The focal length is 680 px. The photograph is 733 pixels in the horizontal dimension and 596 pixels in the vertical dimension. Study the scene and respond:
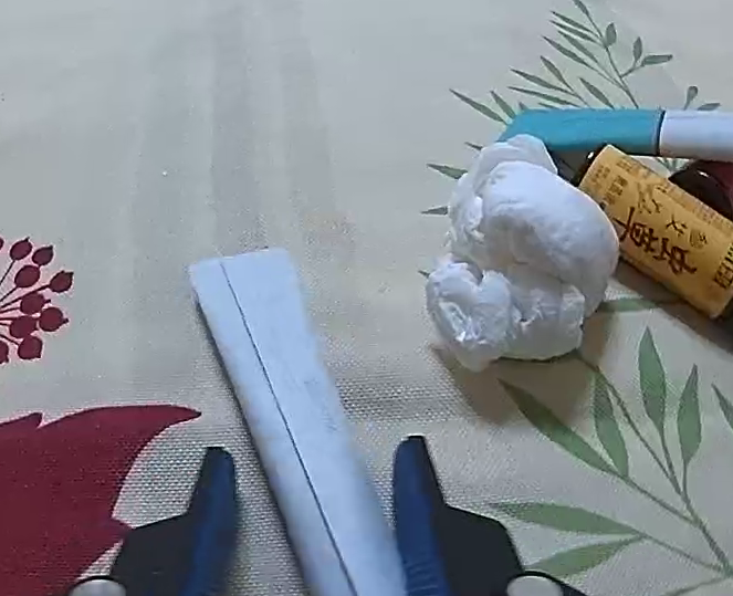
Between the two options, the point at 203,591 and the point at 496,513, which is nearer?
the point at 203,591

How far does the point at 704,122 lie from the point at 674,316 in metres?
0.05

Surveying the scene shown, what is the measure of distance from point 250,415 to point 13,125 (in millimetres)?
130

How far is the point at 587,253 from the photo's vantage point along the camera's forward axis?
0.13 metres

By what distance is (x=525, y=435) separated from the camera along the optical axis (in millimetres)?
137

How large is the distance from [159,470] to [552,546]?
78mm

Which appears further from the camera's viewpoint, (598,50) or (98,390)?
(598,50)

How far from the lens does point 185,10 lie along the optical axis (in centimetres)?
23.7

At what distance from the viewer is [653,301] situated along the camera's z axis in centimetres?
16.2

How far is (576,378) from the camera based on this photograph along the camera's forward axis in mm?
146

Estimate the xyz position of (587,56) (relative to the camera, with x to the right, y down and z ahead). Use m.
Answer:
(0.085, -0.091, 0.237)

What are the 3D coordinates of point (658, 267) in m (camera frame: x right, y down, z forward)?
(0.073, -0.008, 0.158)

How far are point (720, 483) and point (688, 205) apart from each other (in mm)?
67

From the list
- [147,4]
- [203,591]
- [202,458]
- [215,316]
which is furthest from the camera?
[147,4]

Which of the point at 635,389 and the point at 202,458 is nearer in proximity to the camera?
the point at 202,458

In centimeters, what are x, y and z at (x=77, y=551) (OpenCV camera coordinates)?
(-5.3, 4.7, 11.2)

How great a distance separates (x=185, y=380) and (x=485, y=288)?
0.07 m

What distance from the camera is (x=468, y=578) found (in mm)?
84

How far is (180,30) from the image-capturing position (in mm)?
227

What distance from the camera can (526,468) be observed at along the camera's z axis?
5.21 inches

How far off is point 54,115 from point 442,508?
0.17m

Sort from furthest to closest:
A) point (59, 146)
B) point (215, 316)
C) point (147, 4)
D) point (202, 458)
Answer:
point (147, 4)
point (59, 146)
point (215, 316)
point (202, 458)

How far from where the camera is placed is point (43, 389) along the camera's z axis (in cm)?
13.3
